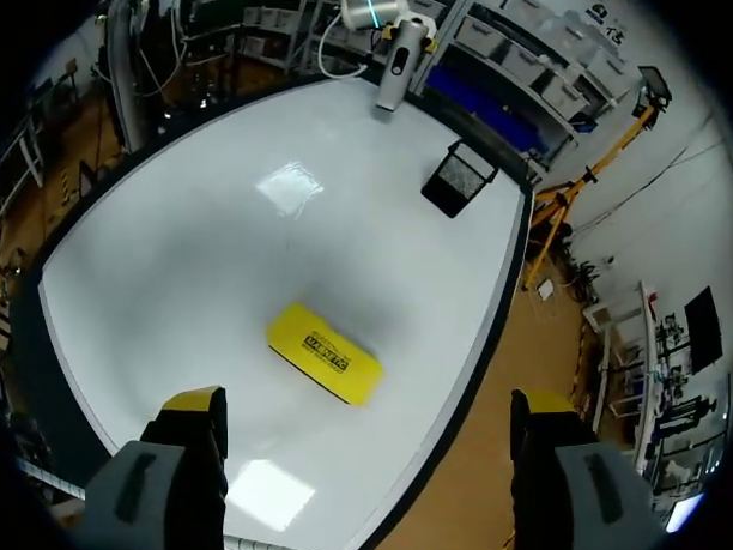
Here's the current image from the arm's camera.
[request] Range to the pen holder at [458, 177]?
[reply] ~35.8 centimeters
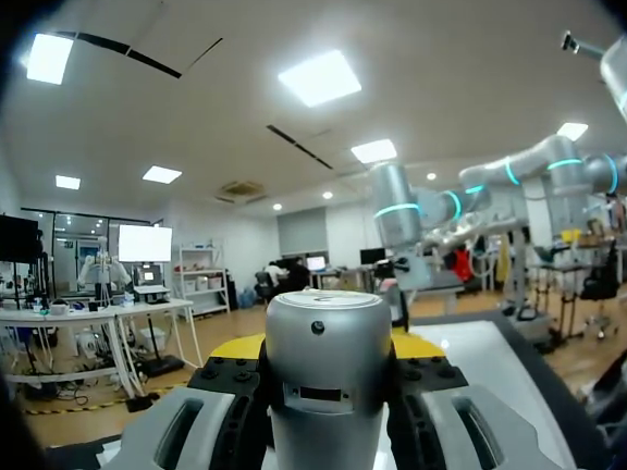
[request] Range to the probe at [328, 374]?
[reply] ~6.8 centimeters
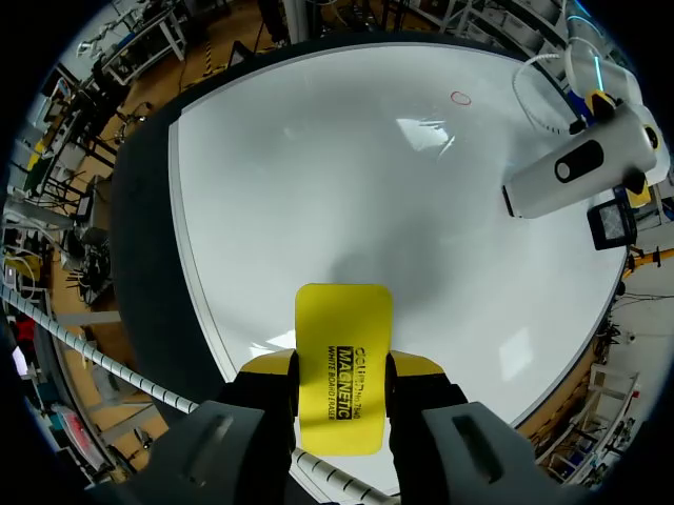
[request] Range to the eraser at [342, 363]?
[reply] ~9.8 centimeters
